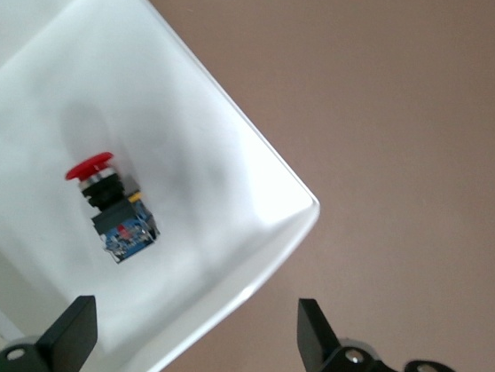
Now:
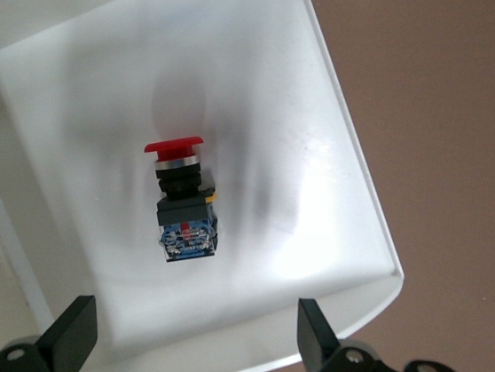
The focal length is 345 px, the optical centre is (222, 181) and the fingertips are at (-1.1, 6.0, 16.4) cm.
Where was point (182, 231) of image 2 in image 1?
[120, 233]
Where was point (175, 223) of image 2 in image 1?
[112, 228]
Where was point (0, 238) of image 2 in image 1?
out of view
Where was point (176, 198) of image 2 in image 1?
[105, 207]
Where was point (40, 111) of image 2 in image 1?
out of view
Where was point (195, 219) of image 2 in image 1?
[127, 219]
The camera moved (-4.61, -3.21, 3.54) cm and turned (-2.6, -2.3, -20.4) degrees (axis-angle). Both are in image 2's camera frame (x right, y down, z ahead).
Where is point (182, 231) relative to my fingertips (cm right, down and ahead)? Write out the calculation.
Match in image 1: (120, 233)
Lens distortion: small
With the camera's turn undone = (120, 233) rotated by (2.6, 2.3, 20.4) degrees = (126, 181)
Shift in x = 126 - 182 = -56 px
Pixels from centre = 126 - 222 = -96 px
Depth = (focal length * move right - pixels from centre * move ahead) / shift = (345 * (-4.61) - (-96) * 3.54) / (-56) = (-1590.45 - (-339.84)) / (-56) = -1250.61 / (-56) = 22.3 cm
Right of the camera = (x - centre x) * depth / focal length = (182 - 222) * 22.3 / 345 = -2.6 cm
Down from the camera = (y - centre y) * depth / focal length = (231 - 181) * 22.3 / 345 = 3.2 cm
From the fingertips = (right, down, depth) - fingertips = (-2.6, 3.2, 22.3) - (-1.1, 6.0, 16.4) = (-1.5, -2.8, 5.9) cm
Between the fingers? no
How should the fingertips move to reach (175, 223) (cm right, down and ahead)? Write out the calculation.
Match in image 1: (112, 228)
Lens distortion: small
With the camera's turn undone = (112, 228) rotated by (2.6, 2.3, 20.4) degrees = (121, 174)
Shift in x = 121 - 175 = -54 px
Pixels from centre = 121 - 222 = -101 px
Depth = (focal length * move right - pixels from centre * move ahead) / shift = (345 * (-4.61) - (-101) * 3.54) / (-54) = (-1590.45 - (-357.54)) / (-54) = -1232.91 / (-54) = 22.8 cm
Right of the camera = (x - centre x) * depth / focal length = (175 - 222) * 22.8 / 345 = -3.1 cm
Down from the camera = (y - centre y) * depth / focal length = (223 - 181) * 22.8 / 345 = 2.8 cm
From the fingertips = (right, down, depth) - fingertips = (-3.1, 2.8, 22.8) - (-1.1, 6.0, 16.4) = (-2.0, -3.2, 6.4) cm
Between the fingers? no
